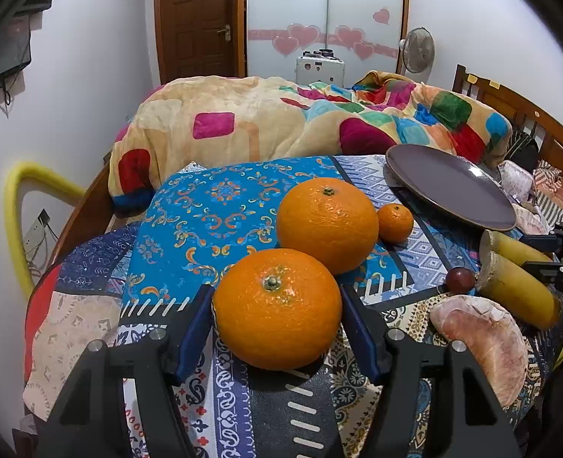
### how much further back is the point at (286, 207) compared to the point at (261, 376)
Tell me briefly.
36 mm behind.

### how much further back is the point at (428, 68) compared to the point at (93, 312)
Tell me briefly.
1073 mm behind.

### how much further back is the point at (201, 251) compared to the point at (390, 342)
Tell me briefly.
97 mm behind.

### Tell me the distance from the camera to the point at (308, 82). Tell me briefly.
I'd say 1448 mm.

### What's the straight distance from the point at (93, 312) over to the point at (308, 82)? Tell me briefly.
About 1777 mm, straight-line.

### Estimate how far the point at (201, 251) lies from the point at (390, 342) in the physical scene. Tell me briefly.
~141 mm

